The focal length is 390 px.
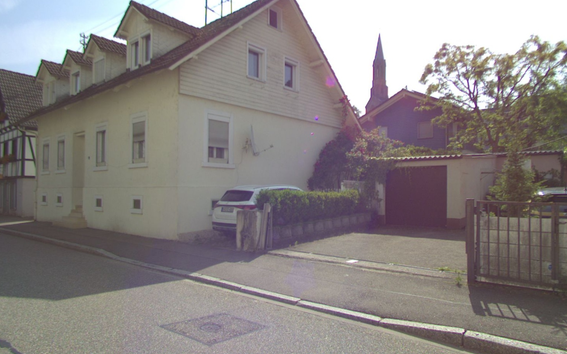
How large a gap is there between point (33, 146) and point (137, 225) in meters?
15.2

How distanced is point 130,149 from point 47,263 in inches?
211

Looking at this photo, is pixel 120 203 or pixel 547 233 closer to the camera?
pixel 547 233

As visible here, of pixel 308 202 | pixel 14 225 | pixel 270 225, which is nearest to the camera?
pixel 270 225

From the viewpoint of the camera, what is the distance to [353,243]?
10429mm

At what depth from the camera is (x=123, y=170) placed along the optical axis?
13964 millimetres

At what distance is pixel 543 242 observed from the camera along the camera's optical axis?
565 cm

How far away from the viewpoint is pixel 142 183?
13.0 m

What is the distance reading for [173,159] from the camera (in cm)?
1180

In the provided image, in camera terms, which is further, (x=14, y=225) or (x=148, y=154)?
(x=14, y=225)

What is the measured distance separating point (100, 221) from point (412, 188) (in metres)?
12.0

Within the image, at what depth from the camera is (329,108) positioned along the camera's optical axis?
17465 mm

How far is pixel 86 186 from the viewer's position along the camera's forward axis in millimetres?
16121

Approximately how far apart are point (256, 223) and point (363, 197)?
548cm

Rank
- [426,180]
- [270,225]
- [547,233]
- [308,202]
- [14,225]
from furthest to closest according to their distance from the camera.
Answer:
[14,225] > [426,180] > [308,202] > [270,225] > [547,233]

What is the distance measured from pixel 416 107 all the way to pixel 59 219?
2067 centimetres

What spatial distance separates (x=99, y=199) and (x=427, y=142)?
74.0 ft

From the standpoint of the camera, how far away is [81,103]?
16706 millimetres

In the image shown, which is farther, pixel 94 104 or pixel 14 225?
pixel 14 225

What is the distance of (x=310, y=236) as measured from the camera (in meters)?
10.9

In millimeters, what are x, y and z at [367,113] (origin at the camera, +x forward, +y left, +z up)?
(31002, -6749, 4982)

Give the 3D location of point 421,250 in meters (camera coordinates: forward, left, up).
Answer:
(9.07, -3.26, -1.69)

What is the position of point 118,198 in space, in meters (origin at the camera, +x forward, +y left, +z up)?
(14.03, 5.94, -0.76)
